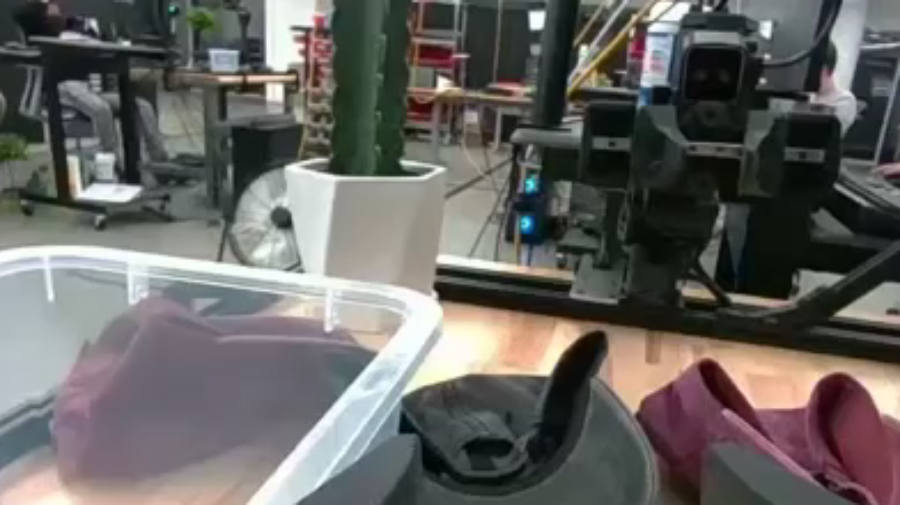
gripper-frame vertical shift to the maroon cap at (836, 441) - Down by 14.3 centimetres.
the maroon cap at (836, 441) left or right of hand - Right.
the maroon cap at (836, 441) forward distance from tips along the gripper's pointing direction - 28.4 centimetres.
